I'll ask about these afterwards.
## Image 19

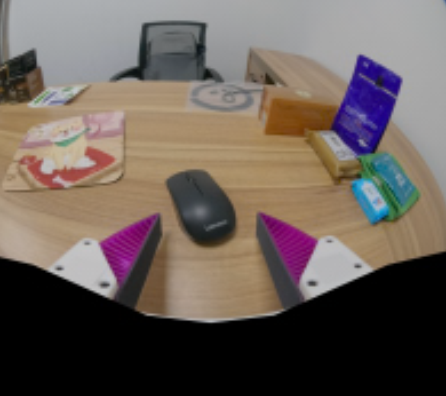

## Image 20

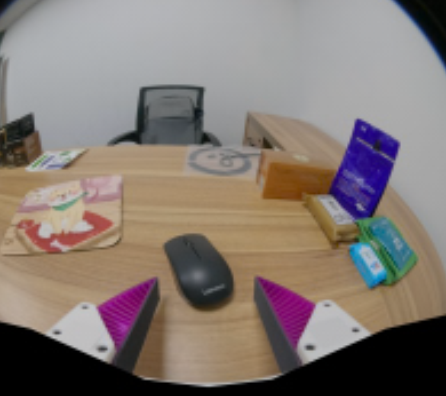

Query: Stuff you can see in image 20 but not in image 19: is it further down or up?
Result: Up.
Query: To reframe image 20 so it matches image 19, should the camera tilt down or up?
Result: Down.
